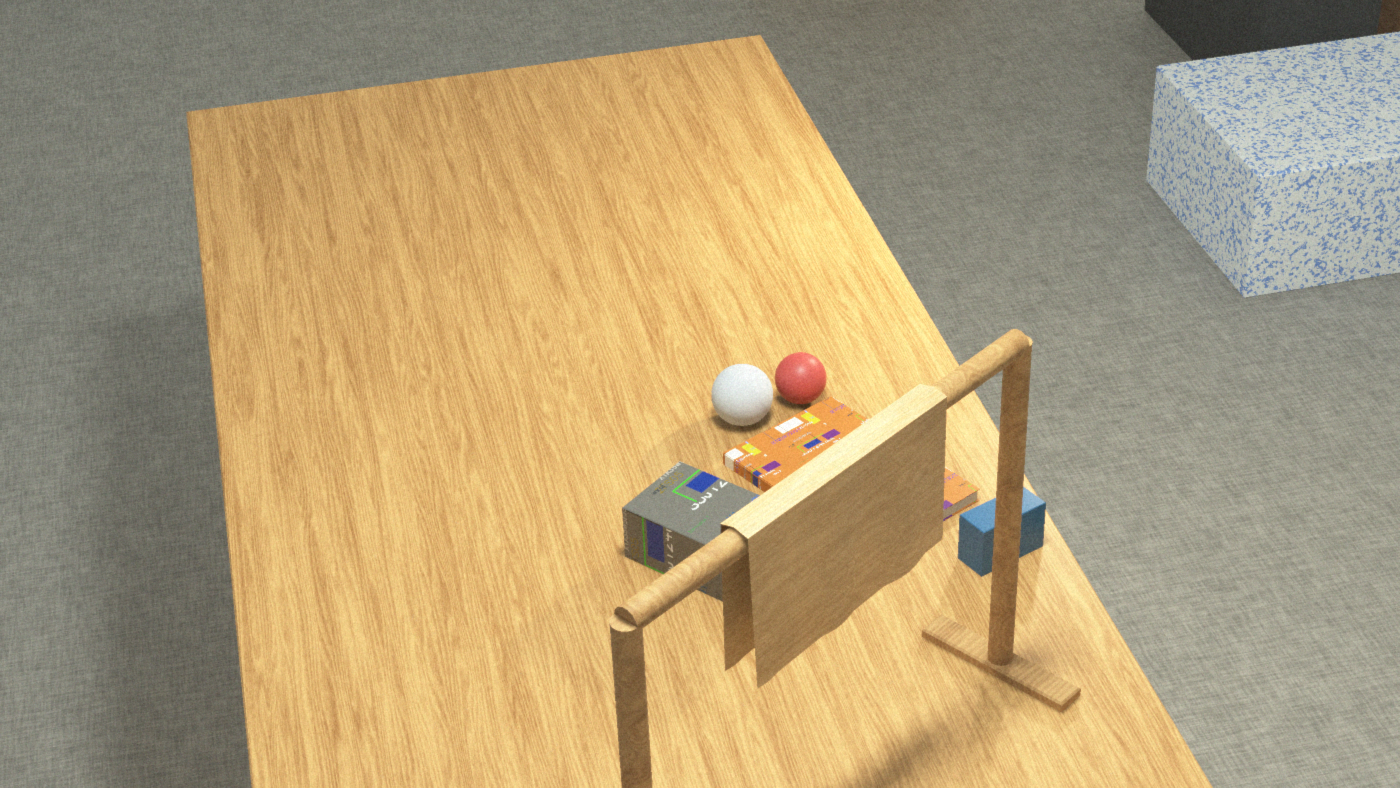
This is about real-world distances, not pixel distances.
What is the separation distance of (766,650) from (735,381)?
687 mm

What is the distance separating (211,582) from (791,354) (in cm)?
130.8

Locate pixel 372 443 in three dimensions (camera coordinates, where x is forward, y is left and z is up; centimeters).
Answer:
(239.7, 35.3, -5.3)

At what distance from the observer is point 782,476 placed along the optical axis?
229.8 centimetres

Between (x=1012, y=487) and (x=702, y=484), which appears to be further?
(x=702, y=484)

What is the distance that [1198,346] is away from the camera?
3801mm

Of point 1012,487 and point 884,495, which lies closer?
point 884,495

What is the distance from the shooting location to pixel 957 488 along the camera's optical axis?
2272mm

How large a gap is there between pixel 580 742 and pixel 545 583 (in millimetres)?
231

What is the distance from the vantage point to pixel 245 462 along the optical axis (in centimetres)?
237.6

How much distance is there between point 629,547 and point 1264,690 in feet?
4.119

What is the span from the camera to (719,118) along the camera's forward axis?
298.7 cm

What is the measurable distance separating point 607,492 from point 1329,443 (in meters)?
1.667

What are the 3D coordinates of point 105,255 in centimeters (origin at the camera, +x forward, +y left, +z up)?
(417.5, 111.6, 26.0)

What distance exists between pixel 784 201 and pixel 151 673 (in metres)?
1.174

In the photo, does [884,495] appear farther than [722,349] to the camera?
No

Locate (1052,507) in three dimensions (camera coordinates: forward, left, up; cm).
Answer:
(344.7, -54.6, -17.6)

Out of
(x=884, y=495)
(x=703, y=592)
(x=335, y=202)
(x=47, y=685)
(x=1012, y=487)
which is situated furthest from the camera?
(x=47, y=685)

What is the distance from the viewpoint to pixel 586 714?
2.036 meters

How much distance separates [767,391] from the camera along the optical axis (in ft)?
7.780

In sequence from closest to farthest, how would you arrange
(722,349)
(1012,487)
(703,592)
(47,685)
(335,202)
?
(1012,487)
(703,592)
(722,349)
(335,202)
(47,685)

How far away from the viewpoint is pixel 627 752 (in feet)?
5.392

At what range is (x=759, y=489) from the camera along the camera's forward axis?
230.7 cm
